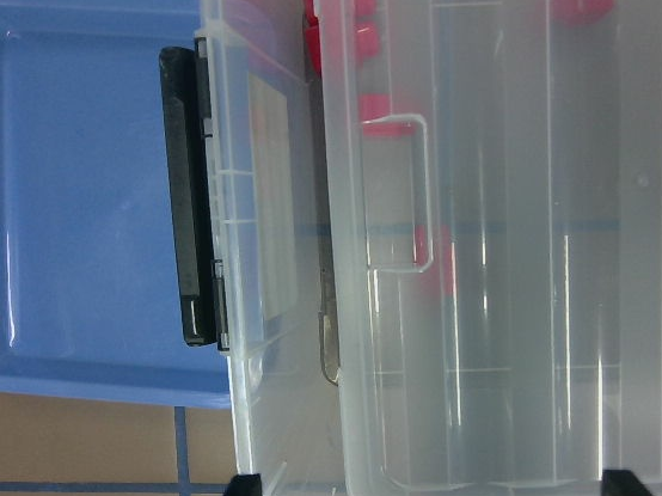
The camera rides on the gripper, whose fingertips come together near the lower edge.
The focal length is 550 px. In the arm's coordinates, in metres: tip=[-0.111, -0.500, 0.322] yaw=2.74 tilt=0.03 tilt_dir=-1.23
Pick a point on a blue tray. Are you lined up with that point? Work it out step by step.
Blue tray: at (89, 294)
Spot straight below the gripper: (410, 317)
Error right in the picture ≈ -0.284 m
Error up in the picture ≈ 0.024 m
Picture right, in the arm's axes = (cos(yaw), sin(yaw)) = (cos(2.74), sin(2.74)) = (-0.920, 0.391)
Picture up, in the arm's axes = (-sin(yaw), cos(yaw)) = (-0.391, -0.920)
Move = error right × picture right + error up × picture up = -0.284 × (-0.920, 0.391) + 0.024 × (-0.391, -0.920) = (0.252, -0.133) m
Goal = tip + move = (-0.111, -0.500) + (0.252, -0.133) = (0.141, -0.633) m
Distance to move = √(0.252² + (-0.133)²) = 0.285 m
Lined up (within 0.02 m)? 0.285 ≥ 0.02, so no
